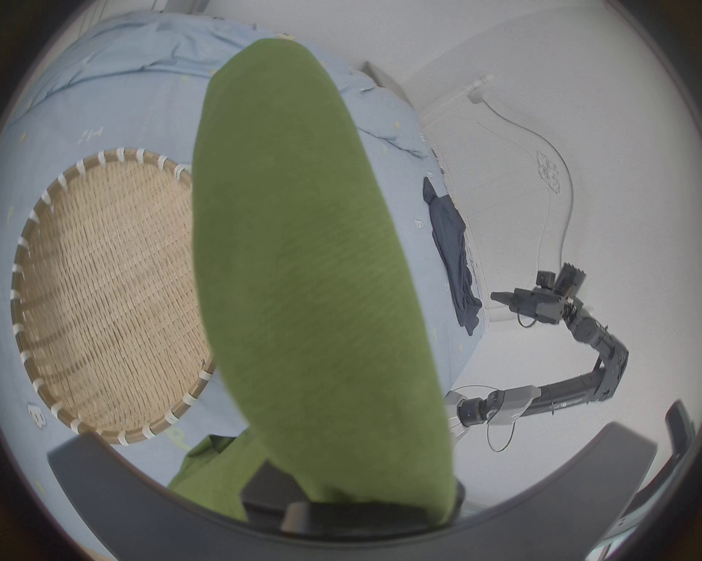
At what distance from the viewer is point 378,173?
1.670 ft

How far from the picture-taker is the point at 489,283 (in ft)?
2.928

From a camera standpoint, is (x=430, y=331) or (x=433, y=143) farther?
(x=433, y=143)

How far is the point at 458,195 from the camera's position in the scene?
956mm

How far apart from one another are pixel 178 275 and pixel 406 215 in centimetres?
56.9

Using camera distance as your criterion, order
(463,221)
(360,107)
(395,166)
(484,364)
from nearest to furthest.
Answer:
(360,107), (395,166), (484,364), (463,221)

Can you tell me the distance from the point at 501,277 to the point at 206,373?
1166 mm

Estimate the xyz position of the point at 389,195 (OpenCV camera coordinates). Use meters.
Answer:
(0.111, -0.246, 0.512)

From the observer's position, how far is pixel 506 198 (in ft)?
2.464

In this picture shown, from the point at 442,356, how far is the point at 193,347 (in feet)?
1.997

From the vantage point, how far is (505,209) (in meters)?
0.767

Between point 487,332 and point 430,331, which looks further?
point 487,332

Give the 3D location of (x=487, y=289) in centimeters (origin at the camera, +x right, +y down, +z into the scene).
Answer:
(75.6, 5.0, 90.5)

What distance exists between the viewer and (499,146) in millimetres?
707

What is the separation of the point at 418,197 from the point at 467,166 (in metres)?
0.591

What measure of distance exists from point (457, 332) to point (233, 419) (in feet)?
2.339

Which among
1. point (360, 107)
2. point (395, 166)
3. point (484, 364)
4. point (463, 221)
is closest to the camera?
point (360, 107)

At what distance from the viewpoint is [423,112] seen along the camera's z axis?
3.202 feet

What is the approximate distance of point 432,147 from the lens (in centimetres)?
100.6

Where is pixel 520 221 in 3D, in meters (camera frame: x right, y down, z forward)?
(0.847, -0.293, 0.721)

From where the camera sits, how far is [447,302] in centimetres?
61.8

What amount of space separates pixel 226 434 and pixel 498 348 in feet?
3.599
